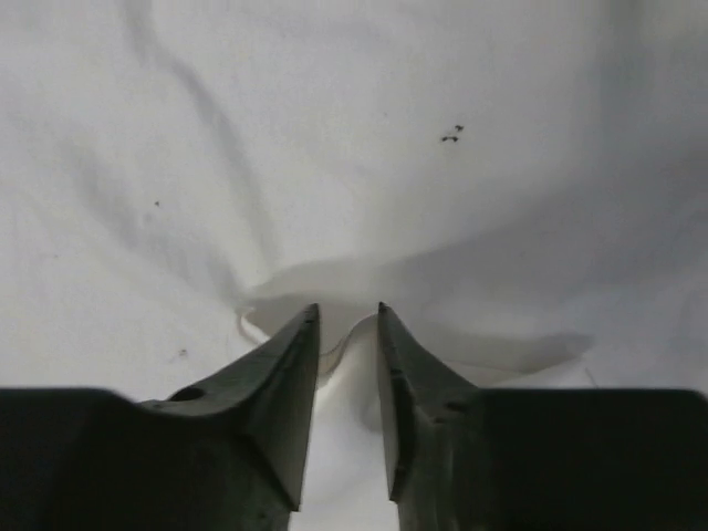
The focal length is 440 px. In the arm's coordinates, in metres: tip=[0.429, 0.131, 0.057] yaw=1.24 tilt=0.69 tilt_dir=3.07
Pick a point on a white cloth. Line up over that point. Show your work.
White cloth: at (212, 159)
Going straight down, the gripper lands at: (372, 286)
Error right in the image ≈ -0.069 m
Error up in the image ≈ 0.054 m
Image right, in the arm's axes = (cos(yaw), sin(yaw)) = (cos(1.24), sin(1.24)) = (0.325, 0.946)
Image up, in the arm's axes = (-sin(yaw), cos(yaw)) = (-0.946, 0.325)
Move = error right × image right + error up × image up = -0.069 × (0.325, 0.946) + 0.054 × (-0.946, 0.325) = (-0.074, -0.048) m
New position = tip + move = (0.429, 0.131) + (-0.074, -0.048) = (0.355, 0.083) m
Distance to move = √((-0.074)² + (-0.048)²) = 0.088 m
Lined up to begin with (within 0.02 m)? 0.088 ≥ 0.02, so no
